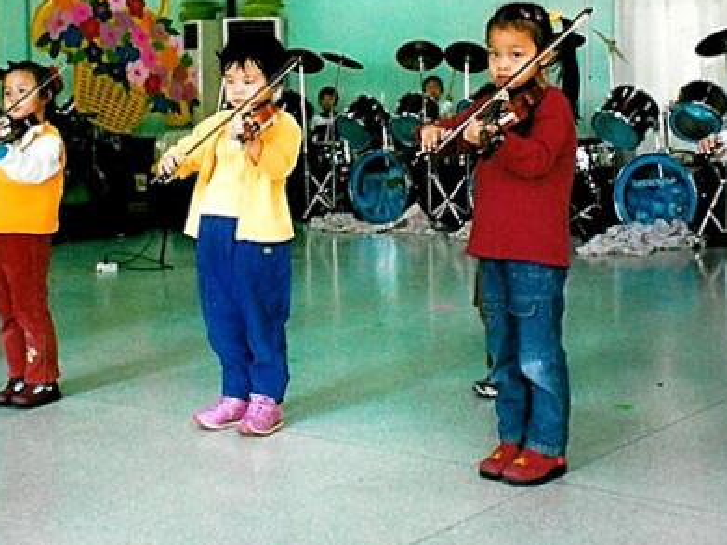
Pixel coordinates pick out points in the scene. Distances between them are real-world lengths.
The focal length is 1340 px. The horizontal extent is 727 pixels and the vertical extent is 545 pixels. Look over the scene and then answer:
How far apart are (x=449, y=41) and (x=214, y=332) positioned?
7.81 m

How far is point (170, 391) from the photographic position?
4575mm

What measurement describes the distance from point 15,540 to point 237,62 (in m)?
1.51

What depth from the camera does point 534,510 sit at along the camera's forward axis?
3.14 m

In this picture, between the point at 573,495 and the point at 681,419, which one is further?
the point at 681,419

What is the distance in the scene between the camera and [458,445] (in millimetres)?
3767

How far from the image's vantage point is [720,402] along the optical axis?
4.23m

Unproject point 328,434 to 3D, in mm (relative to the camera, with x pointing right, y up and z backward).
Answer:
(-104, -477, -3935)

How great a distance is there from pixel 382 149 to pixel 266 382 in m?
7.09

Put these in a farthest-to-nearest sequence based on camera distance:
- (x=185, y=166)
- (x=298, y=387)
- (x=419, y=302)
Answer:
1. (x=419, y=302)
2. (x=298, y=387)
3. (x=185, y=166)

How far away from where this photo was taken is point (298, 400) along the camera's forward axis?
14.5ft

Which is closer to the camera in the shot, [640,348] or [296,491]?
[296,491]

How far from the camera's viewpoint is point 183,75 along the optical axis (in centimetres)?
1224

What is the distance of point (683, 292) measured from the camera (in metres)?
6.75

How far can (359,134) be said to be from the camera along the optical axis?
10.9 m

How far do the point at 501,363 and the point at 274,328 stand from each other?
82cm

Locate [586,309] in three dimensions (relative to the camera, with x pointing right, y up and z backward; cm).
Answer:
(104, -17, -622)

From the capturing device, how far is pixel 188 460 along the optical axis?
12.0 feet

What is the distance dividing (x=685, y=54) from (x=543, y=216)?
7240mm

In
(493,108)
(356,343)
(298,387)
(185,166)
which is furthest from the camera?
(356,343)

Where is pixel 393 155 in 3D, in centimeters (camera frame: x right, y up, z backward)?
(24, 95, -1085)

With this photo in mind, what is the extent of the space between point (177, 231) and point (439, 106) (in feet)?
7.78

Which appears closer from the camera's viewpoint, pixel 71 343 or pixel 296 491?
pixel 296 491
